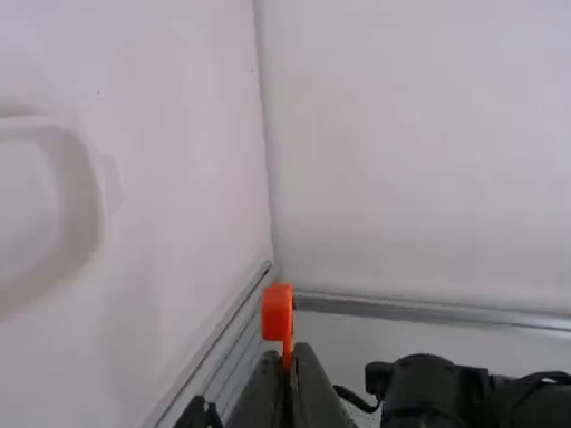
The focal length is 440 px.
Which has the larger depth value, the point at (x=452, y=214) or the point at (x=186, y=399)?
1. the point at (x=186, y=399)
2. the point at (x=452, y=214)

2

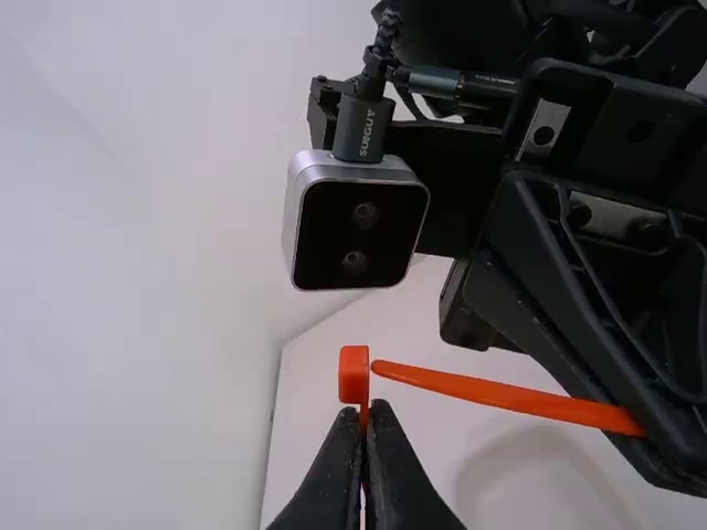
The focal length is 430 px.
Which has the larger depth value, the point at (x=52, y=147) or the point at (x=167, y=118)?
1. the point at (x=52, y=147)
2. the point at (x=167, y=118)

2

